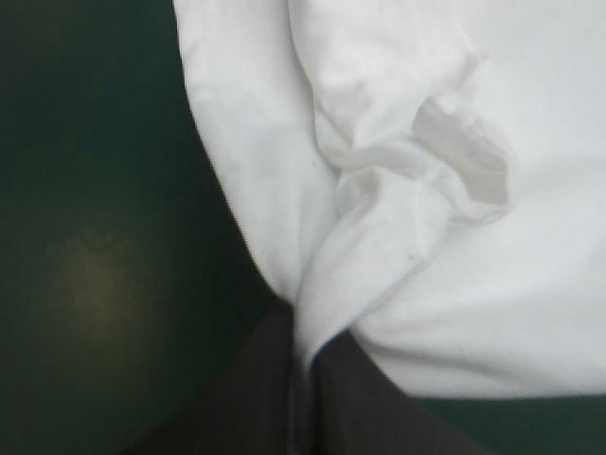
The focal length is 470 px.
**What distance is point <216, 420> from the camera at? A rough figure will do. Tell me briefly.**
The depth at point <216, 420> is 7 cm.

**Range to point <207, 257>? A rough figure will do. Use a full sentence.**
The estimated depth of point <207, 257> from the camera is 20 cm.

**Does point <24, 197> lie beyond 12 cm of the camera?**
yes

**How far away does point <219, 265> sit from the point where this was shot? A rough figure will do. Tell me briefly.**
Point <219, 265> lies at roughly 20 cm from the camera.

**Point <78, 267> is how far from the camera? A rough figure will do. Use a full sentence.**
The estimated depth of point <78, 267> from the camera is 20 cm.

